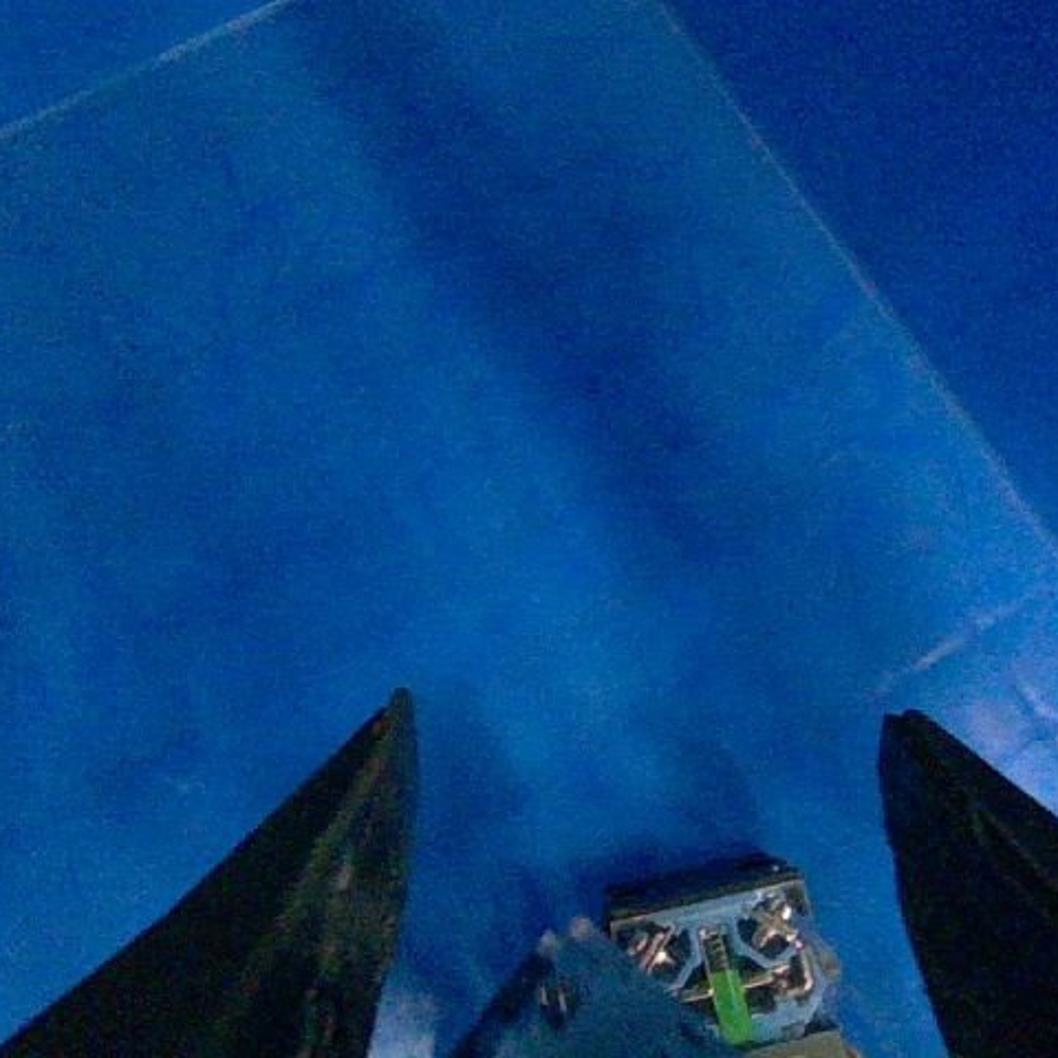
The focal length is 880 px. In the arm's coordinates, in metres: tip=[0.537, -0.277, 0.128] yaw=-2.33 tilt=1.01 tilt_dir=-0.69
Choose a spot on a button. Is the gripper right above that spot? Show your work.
Button: at (721, 953)
Spot straight below the gripper: (655, 837)
Offset right in the image ≈ 0.010 m
Offset up in the image ≈ -0.021 m
Image right, in the arm's axes = (cos(yaw), sin(yaw)) = (cos(-2.33), sin(-2.33)) = (-0.688, -0.725)
Image up, in the arm's axes = (-sin(yaw), cos(yaw)) = (0.725, -0.688)
Move = offset right * image right + offset up * image up = 0.010 * (-0.688, -0.725) + (-0.021) * (0.725, -0.688) = (-0.022, 0.007) m
Target = tip + move = (0.537, -0.277) + (-0.022, 0.007) = (0.515, -0.270) m
Distance to move = sqrt((-0.022)^2 + 0.007^2) = 0.023 m
Lined up (within 0.02 m)? 0.023 >= 0.02, so no
